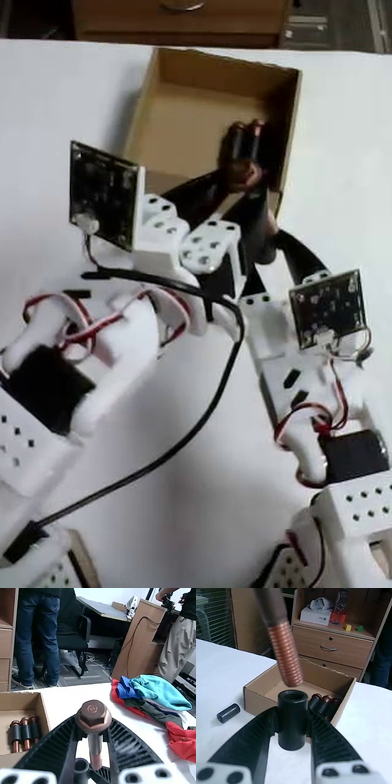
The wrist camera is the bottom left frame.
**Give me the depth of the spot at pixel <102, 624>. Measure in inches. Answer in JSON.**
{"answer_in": 95.8}

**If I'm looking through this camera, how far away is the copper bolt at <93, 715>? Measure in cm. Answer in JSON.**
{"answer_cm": 11.1}

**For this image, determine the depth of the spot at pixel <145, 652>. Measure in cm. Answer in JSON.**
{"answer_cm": 184.7}

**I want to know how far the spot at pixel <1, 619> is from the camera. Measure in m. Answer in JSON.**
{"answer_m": 1.072}

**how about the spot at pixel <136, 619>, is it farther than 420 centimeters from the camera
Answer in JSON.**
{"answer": false}

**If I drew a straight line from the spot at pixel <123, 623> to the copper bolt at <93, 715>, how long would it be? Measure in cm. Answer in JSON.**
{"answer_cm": 263.5}

